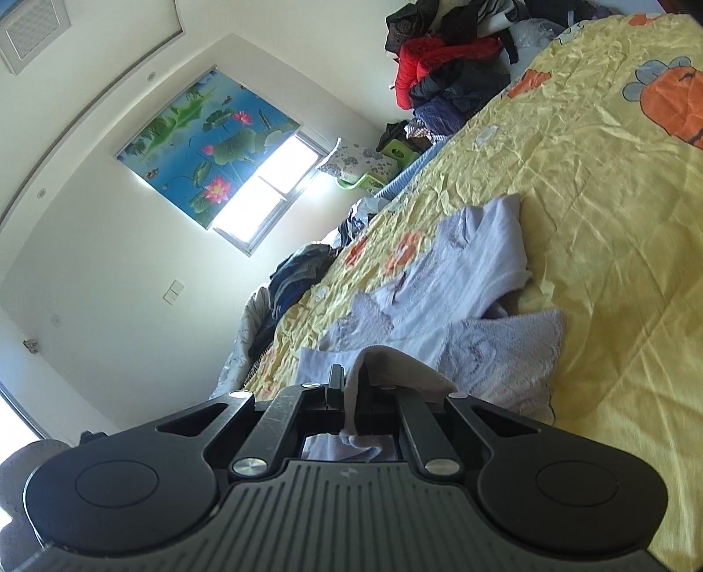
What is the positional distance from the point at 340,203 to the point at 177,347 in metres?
1.726

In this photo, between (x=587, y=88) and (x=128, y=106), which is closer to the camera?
(x=587, y=88)

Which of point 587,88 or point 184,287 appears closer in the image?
point 587,88

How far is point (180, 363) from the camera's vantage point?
219.6 cm

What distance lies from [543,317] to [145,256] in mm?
2613

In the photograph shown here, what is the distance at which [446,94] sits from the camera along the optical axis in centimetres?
129.9

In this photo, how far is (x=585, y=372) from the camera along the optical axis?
0.435ft

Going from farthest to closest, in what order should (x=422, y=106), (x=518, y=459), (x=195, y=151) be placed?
(x=195, y=151)
(x=422, y=106)
(x=518, y=459)

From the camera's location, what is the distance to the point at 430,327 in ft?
0.992

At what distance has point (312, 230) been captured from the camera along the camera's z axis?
8.535 ft

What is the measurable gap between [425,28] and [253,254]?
6.428ft

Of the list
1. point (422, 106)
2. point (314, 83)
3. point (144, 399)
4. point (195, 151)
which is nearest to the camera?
point (422, 106)

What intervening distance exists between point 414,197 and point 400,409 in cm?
68.1

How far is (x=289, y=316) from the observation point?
3.190ft

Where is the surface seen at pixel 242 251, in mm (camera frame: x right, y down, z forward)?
(-799, -337, 2418)

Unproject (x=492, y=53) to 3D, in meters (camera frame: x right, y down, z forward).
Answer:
(0.710, -1.174, 1.154)

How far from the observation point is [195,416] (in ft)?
0.239

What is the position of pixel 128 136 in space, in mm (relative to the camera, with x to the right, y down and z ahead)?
(-1892, -1373, 2132)

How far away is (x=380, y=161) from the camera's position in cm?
234.6

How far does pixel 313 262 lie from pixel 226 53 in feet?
9.452

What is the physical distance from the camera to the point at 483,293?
0.746 feet

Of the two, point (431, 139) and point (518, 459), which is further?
point (431, 139)

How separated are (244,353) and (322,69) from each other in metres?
2.569
